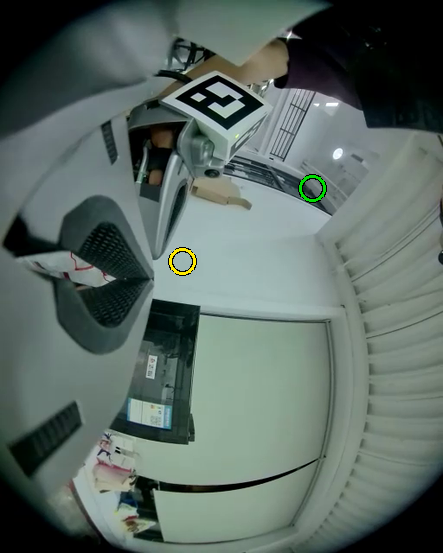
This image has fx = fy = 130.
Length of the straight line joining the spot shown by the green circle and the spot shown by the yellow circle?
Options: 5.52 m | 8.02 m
5.52 m
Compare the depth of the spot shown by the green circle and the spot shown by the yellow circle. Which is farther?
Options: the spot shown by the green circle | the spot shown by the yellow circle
the spot shown by the green circle
